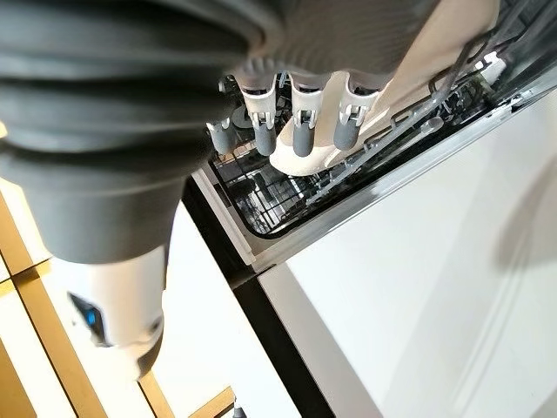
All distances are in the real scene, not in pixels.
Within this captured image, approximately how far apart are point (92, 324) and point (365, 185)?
34.5cm

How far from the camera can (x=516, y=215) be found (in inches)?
13.35

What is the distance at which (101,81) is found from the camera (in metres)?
0.041

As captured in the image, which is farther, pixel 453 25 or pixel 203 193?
pixel 203 193

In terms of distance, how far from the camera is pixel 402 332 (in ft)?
0.914

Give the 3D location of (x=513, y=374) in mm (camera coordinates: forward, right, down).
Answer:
(298, 269, 163)

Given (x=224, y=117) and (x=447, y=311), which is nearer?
(x=224, y=117)

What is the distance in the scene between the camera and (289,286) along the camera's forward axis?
0.870ft

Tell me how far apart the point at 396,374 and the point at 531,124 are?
0.384m

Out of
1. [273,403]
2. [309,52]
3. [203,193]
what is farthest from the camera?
[203,193]

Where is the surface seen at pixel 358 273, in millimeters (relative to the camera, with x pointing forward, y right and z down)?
(282, 95, 51)

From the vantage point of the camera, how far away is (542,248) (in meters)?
0.339

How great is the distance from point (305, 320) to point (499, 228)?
0.863ft

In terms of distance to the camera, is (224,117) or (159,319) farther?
(159,319)

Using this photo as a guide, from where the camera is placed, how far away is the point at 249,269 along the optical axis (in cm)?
29.4

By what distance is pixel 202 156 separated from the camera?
0.059m

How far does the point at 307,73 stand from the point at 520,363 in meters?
0.401

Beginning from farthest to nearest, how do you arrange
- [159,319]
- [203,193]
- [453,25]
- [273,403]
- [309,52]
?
1. [203,193]
2. [273,403]
3. [453,25]
4. [159,319]
5. [309,52]

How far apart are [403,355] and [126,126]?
314 mm

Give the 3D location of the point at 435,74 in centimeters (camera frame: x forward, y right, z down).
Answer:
(15.2, 9.3, -8.2)

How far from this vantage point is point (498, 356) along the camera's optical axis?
298 millimetres

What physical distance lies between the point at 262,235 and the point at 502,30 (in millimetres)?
249

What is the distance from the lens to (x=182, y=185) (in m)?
0.061
